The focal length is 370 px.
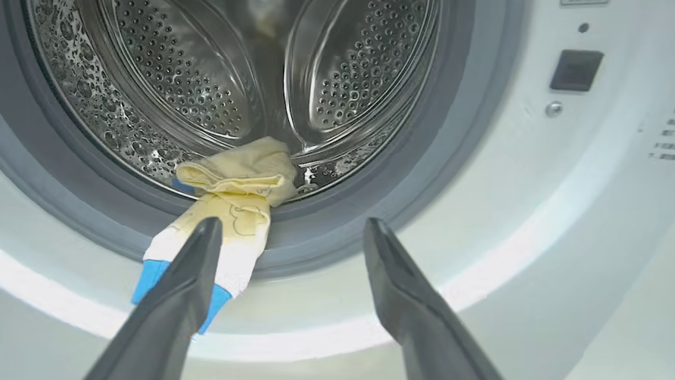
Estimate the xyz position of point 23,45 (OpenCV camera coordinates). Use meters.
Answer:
(-0.202, -0.093, 0.210)

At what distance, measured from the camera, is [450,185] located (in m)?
0.245

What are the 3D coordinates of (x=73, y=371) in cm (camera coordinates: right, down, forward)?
(-24.2, 16.8, 31.7)

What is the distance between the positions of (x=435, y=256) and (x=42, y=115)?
291 mm

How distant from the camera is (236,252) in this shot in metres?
0.261

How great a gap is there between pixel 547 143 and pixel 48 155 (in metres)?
0.314

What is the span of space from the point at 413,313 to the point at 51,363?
1.249 ft

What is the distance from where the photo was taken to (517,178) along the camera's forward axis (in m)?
0.242

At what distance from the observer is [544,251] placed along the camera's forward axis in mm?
255

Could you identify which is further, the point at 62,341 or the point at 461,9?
the point at 62,341

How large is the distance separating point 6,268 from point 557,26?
39.5cm

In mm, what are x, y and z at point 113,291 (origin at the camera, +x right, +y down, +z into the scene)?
(-184, 84, 288)

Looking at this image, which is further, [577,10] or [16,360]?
[16,360]

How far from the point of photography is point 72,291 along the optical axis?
11.05 inches

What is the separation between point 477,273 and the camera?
27.5cm

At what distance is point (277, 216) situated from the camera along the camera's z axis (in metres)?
0.292

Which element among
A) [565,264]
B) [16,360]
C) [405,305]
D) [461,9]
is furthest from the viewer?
[16,360]

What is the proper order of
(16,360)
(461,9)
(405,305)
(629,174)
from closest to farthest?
(405,305) → (461,9) → (629,174) → (16,360)

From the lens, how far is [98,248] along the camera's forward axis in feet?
0.862

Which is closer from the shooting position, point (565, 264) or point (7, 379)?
point (565, 264)

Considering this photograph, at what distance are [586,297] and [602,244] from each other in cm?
5.1

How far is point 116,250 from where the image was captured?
0.260 meters

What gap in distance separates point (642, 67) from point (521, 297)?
160 millimetres
